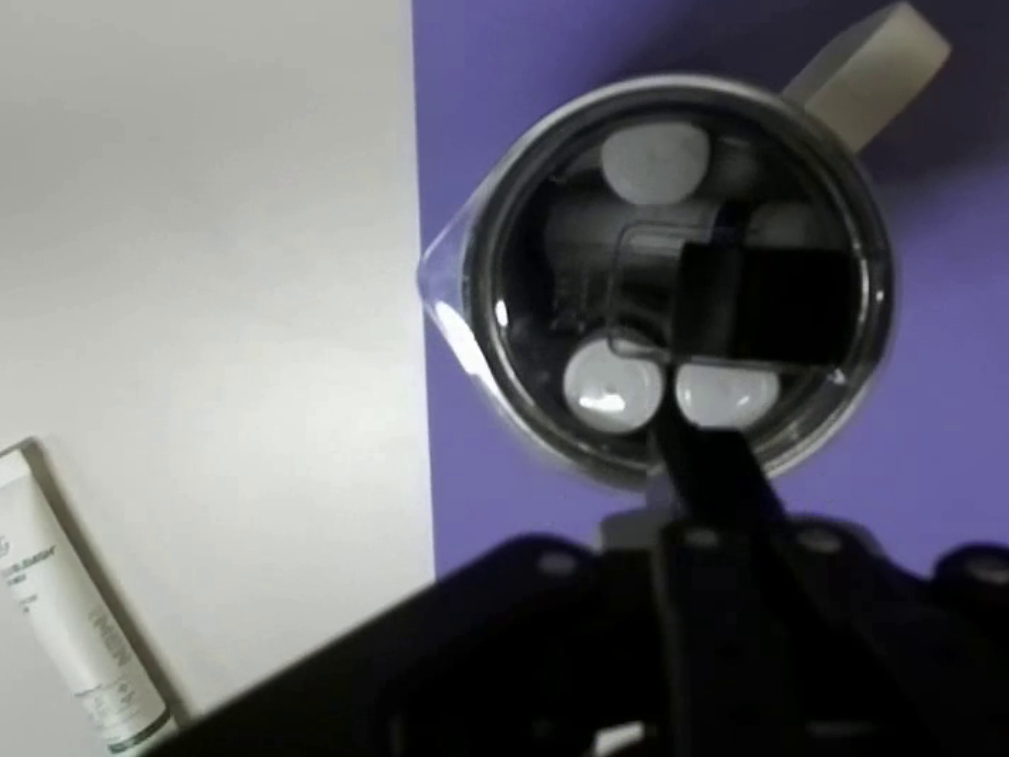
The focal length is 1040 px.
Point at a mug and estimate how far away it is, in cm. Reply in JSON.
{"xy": [683, 159], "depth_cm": 20.2}
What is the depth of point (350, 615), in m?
0.35
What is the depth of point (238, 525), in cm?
34.8
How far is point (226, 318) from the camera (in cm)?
32.7
